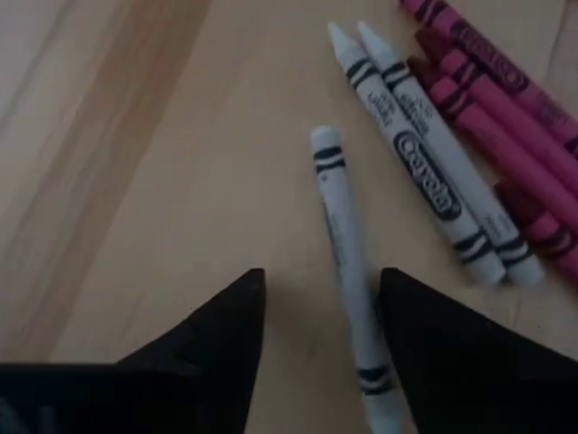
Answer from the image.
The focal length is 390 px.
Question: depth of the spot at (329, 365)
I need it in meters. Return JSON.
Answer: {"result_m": 0.10}

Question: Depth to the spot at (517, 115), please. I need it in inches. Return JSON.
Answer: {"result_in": 4}

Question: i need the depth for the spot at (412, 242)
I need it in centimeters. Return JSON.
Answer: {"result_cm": 10}

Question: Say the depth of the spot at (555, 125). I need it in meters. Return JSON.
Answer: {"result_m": 0.10}

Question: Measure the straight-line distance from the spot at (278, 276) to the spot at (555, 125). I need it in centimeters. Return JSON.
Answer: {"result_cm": 8}

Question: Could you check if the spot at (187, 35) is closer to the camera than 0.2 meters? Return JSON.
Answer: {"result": true}

